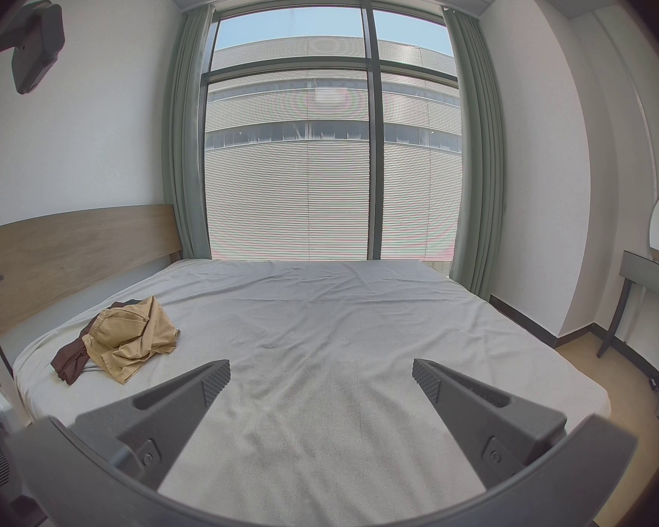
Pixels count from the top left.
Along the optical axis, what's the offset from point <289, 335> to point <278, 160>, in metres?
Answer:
Close to 0.83 m.
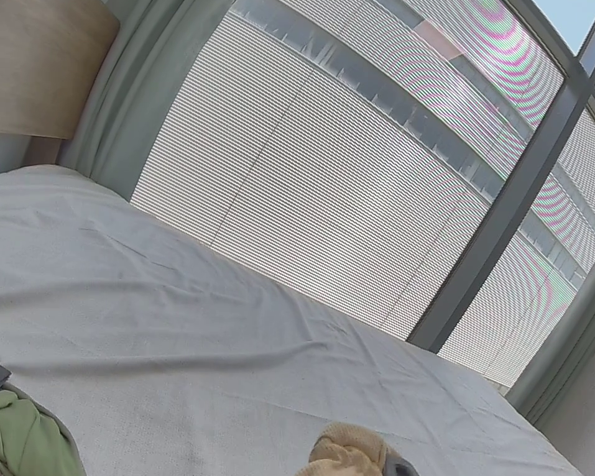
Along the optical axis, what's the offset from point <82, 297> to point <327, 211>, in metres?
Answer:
Close to 0.80 m.
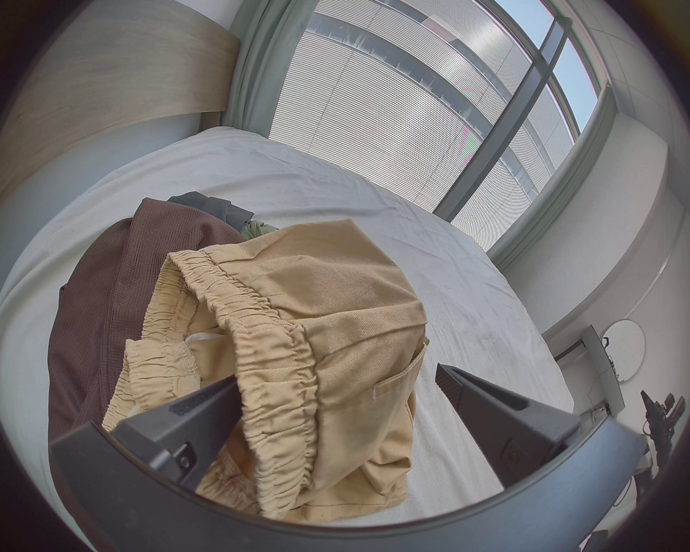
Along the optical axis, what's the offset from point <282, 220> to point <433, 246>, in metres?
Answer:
Close to 0.31 m.
